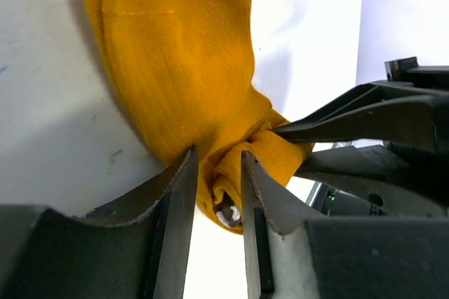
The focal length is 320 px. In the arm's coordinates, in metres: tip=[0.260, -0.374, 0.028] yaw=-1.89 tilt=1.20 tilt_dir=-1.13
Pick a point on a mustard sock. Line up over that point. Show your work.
Mustard sock: at (170, 22)
Spot straight below the gripper: (189, 150)
Error right in the image ≈ -0.022 m
Error up in the image ≈ 0.059 m
Image right, in the arm's axes = (cos(yaw), sin(yaw)) = (cos(-1.89), sin(-1.89)) = (-0.314, -0.949)
Image up, in the arm's axes = (-sin(yaw), cos(yaw)) = (0.949, -0.314)
Move = error right × image right + error up × image up = -0.022 × (-0.314, -0.949) + 0.059 × (0.949, -0.314) = (0.063, 0.002) m
Goal = tip + move = (0.260, -0.374) + (0.063, 0.002) = (0.323, -0.372) m
Length of the move = √(0.063² + 0.002²) = 0.063 m
Lined up before the move (within 0.02 m)? 0.063 ≥ 0.02, so no
